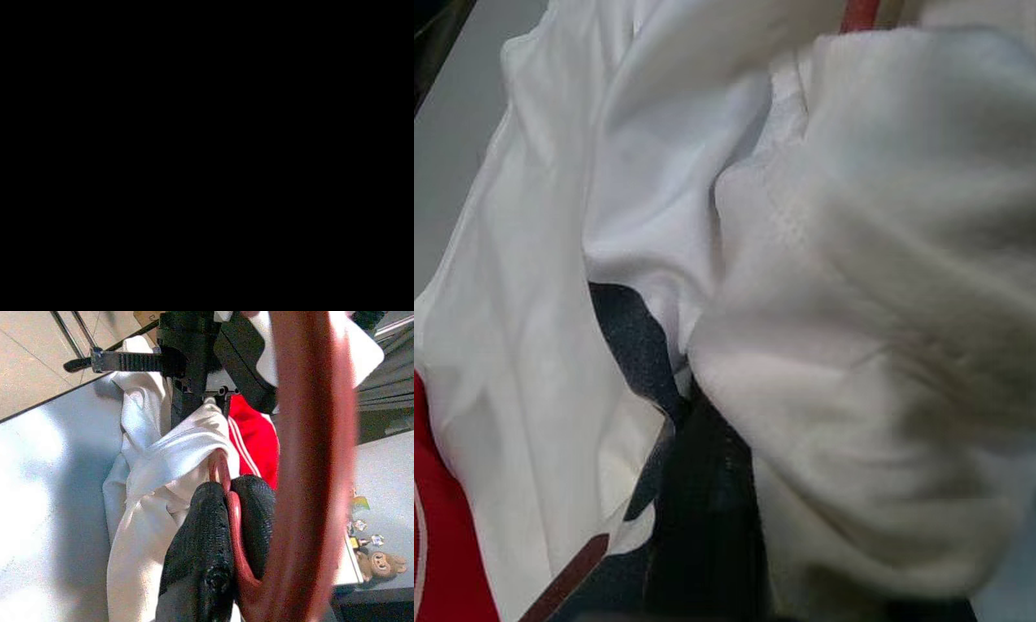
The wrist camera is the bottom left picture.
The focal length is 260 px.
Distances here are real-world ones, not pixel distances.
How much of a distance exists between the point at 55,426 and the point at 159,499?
76 millimetres

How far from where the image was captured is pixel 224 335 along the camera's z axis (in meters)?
0.100

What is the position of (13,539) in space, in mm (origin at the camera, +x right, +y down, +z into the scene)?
(-84, 31, 113)

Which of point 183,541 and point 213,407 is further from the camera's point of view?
point 213,407

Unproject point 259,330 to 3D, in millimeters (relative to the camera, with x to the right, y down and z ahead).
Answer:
(16, -42, 80)

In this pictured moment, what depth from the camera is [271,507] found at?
0.225 feet

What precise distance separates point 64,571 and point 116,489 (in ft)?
0.192

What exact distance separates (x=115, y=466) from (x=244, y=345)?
5.00 inches

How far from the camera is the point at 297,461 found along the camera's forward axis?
4.5 centimetres

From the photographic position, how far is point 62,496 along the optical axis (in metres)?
0.140

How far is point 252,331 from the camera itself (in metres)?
0.082

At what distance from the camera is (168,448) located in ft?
0.440

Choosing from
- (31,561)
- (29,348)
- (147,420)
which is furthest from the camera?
(29,348)

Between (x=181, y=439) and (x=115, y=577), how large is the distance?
8.0 centimetres

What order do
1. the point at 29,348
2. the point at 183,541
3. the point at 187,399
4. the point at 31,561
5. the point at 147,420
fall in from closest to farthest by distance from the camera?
the point at 183,541, the point at 31,561, the point at 187,399, the point at 147,420, the point at 29,348

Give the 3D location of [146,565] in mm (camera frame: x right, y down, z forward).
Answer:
(-31, 51, 136)

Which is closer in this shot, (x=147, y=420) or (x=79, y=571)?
(x=79, y=571)

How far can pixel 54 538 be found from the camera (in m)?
0.129

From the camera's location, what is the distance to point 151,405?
20.7cm

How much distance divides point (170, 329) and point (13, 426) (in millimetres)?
93

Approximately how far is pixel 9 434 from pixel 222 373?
0.110 meters

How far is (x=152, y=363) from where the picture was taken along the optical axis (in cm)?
15.0

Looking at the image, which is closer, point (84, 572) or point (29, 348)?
point (84, 572)
